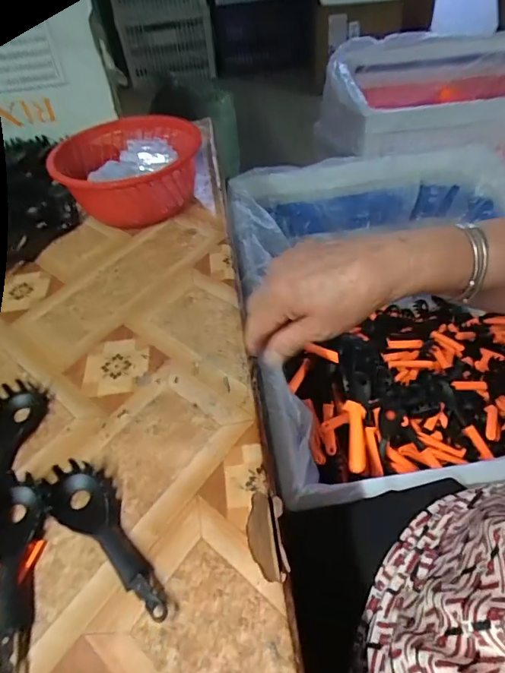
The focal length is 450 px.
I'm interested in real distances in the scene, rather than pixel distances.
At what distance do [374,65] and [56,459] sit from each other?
2.176 meters

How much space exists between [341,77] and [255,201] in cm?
92.0

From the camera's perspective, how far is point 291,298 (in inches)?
12.67

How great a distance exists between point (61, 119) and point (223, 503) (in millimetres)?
700

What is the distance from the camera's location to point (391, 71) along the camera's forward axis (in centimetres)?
201.4

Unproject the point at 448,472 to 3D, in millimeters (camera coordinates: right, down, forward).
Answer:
(235, 164, 541)

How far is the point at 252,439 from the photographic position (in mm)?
346

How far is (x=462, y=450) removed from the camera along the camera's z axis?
724mm

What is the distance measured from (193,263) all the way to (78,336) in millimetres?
147

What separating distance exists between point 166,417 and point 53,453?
8.9 cm

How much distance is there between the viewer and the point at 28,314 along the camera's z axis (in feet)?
1.528

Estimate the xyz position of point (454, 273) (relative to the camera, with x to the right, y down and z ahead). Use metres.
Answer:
(0.139, -0.044, 0.310)

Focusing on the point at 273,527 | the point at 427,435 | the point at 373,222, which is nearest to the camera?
the point at 273,527

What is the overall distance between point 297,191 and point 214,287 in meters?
0.755

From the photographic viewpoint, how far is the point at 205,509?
1.012ft

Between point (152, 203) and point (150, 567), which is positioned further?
point (152, 203)

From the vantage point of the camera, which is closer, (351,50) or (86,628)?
(86,628)

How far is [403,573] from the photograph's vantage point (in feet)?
1.200

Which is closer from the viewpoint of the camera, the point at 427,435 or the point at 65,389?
the point at 65,389

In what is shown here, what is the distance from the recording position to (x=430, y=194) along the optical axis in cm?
113.2

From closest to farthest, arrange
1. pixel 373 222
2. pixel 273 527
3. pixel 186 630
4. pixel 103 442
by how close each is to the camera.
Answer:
pixel 186 630, pixel 273 527, pixel 103 442, pixel 373 222

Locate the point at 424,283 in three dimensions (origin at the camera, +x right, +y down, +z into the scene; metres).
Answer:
(0.119, -0.037, 0.313)

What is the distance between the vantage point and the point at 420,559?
0.366m
